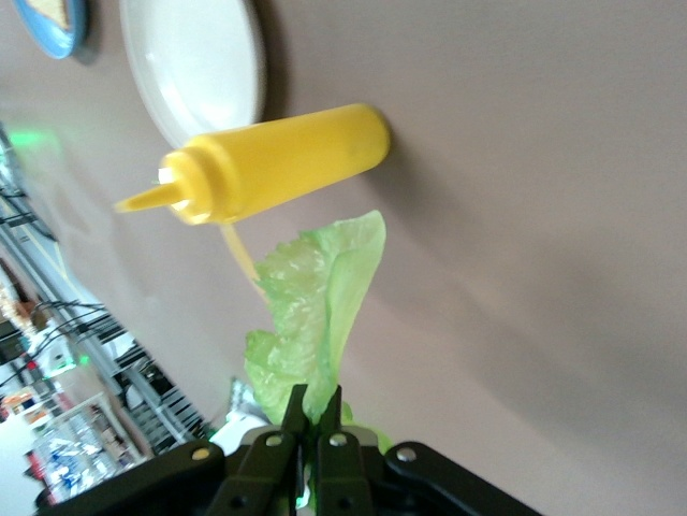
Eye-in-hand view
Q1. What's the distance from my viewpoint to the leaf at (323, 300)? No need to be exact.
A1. 0.14 m

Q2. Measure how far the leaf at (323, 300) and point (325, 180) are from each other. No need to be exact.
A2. 0.13 m

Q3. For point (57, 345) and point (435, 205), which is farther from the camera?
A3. point (57, 345)

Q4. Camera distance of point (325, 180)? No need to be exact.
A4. 0.26 m

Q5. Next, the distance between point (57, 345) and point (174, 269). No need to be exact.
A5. 1.30 m

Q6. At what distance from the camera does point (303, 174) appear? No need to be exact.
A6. 0.24 m

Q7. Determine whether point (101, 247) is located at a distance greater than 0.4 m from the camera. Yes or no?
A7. yes

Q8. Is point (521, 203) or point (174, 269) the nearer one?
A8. point (521, 203)

